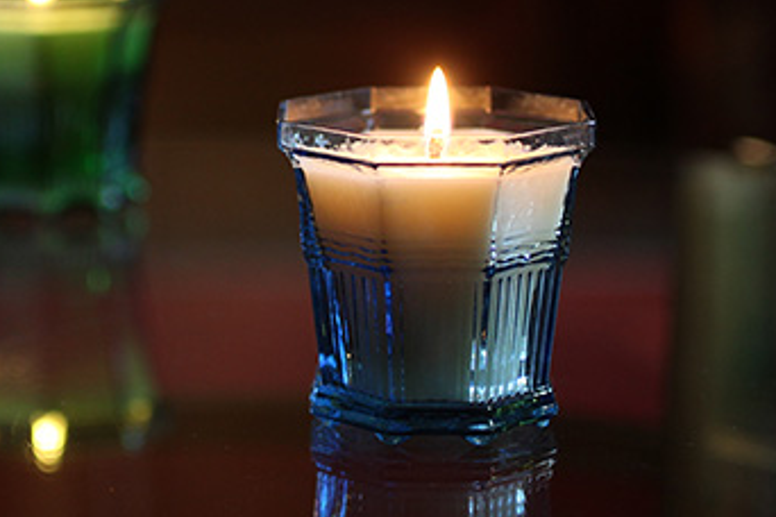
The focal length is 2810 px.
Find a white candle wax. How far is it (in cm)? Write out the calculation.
Location: (441, 252)
Edge pixels: (418, 134), (454, 400)
Size in the image = √((454 − 418)² + (400 − 134)²) = 268 px
Actual size ≈ 6.1 cm
Depth = focal length × actual size / size in the image = 2810 × 6.1 / 268 = 64.0 cm
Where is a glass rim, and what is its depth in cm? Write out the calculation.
Location: (407, 116)
Edge pixels: (277, 123), (595, 123)
Size in the image = 595 − 277 = 318 px
Actual size ≈ 8.0 cm
Depth = focal length × actual size / size in the image = 2810 × 8.0 / 318 = 70.7 cm
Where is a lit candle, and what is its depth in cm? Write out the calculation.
Location: (434, 246)
Edge pixels: (434, 422), (439, 73)
Size in the image = √((439 − 434)² + (422 − 73)²) = 349 px
Actual size ≈ 8.1 cm
Depth = focal length × actual size / size in the image = 2810 × 8.1 / 349 = 65.2 cm
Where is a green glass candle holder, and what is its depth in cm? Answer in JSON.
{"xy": [48, 87], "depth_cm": 88.3}
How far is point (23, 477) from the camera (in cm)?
63.6
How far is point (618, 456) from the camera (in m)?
0.65
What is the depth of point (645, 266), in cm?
85.2
